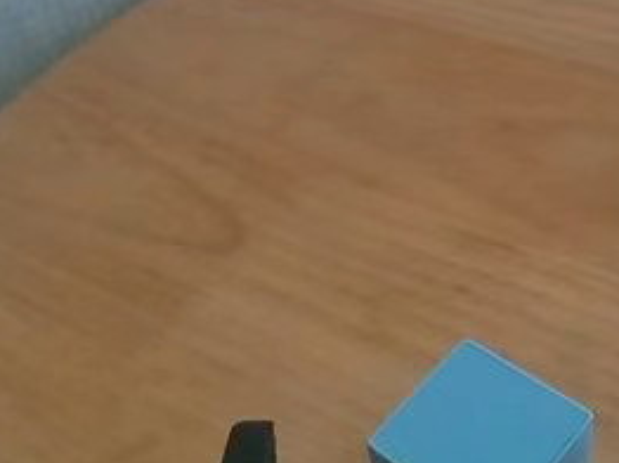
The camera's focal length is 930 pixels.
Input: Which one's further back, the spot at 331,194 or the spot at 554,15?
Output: spot at 554,15
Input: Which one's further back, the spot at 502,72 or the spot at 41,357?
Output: spot at 502,72
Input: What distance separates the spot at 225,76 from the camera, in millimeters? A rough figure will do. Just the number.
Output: 310
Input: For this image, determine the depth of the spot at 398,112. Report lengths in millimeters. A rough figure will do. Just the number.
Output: 283
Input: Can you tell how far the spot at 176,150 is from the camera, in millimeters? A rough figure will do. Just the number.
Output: 288
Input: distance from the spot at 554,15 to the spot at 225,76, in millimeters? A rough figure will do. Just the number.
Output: 112
